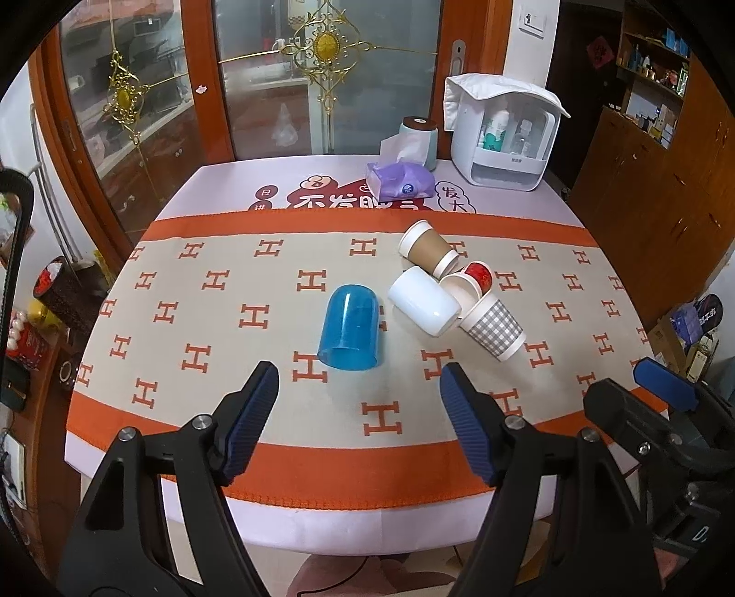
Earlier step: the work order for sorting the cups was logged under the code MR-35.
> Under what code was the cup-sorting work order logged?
It was logged under the code MR-35.
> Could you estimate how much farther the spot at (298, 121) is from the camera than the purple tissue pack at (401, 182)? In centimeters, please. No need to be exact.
14 cm
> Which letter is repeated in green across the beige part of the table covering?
The repeated letter is an H, but it is orange rather than green.
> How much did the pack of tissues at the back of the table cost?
The photo doesn't show a price for the tissues, so I can't tell.
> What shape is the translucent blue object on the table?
It is roughly a cylinder with one rounded end.
